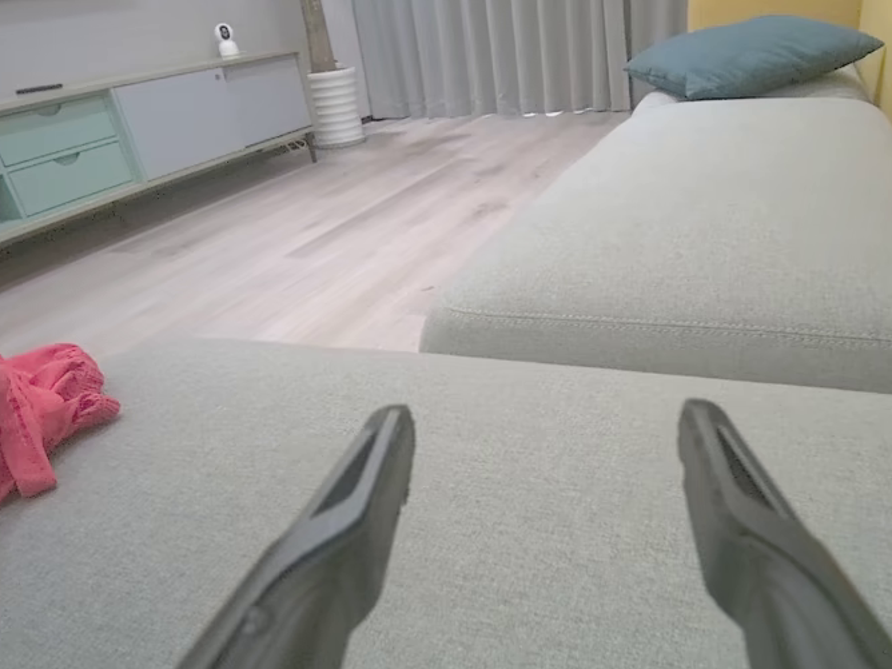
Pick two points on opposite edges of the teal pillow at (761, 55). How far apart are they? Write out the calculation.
Real size ≈ 52.4 cm
Endpoints: (643, 81), (863, 33)
Apparent size = √((863 − 643)² + (81 − 33)²) = 225 px
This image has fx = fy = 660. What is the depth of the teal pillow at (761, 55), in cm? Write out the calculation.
Distance from the camera = focal length × real size ÷ apparent size = 660 × 52.4 ÷ 225 = 153.7 cm
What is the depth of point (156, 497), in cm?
37.2
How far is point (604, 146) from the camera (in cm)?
118.7
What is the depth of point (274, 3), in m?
3.254
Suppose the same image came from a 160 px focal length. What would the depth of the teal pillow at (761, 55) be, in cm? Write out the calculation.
Distance from the camera = focal length × real size ÷ apparent size = 160 × 52.4 ÷ 225 = 37.3 cm
